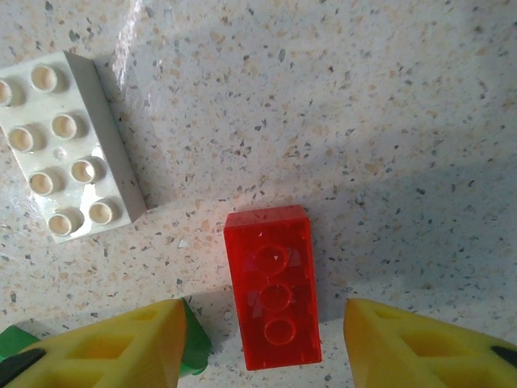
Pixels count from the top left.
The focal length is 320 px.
Does aligning the hand with the cream-white lego located at (69,145) involve moving right? Return a boolean. Answer: False
Shift the hand to face the green lego located at (195,352): how much over and up or down? Roughly is fine. Answer: 0.03 metres left; 0.05 metres down.
Is the red lego located at (273,297) less than 0.06 metres away from the gripper tips or not? Return a boolean. Answer: True
The cream-white lego located at (69,145): still ahead of the fingertips after they advance 0.08 metres in the direction they face? Return a boolean. Answer: False
Camera frame question: should the TCP go up or down to point at the cream-white lego located at (69,145)? Answer: Up.
